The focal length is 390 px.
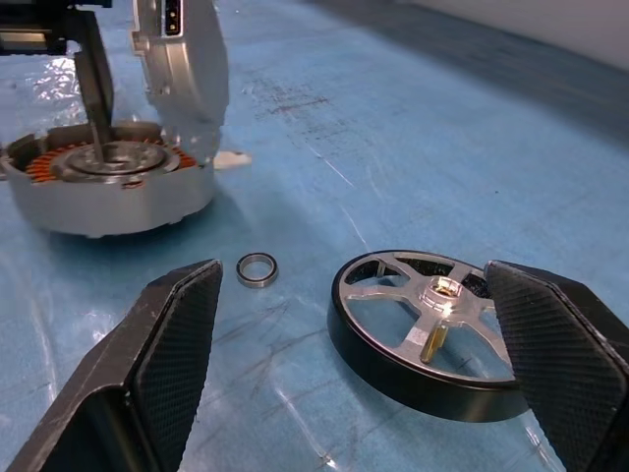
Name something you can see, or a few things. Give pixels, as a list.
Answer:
- small ring (257, 269)

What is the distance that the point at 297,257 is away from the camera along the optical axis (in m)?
0.203

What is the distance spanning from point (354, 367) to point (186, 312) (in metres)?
0.083

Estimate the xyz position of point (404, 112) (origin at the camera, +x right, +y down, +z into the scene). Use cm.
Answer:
(8.4, -11.0, 34.0)

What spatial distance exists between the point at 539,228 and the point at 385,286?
0.428ft

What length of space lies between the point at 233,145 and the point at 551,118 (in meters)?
0.286

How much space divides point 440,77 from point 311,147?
214 mm

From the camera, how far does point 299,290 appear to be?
0.187 meters

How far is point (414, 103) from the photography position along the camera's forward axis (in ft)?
1.165

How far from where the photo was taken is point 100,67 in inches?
7.42

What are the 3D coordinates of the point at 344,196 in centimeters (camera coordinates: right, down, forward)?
(2.2, -2.5, 24.3)

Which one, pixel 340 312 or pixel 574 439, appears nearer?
pixel 574 439

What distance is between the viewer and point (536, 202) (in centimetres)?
25.0

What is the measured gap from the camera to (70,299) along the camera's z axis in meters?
0.178

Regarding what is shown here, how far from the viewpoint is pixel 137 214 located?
17.8cm

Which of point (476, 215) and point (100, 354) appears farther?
point (476, 215)

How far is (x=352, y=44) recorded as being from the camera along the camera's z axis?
0.478m
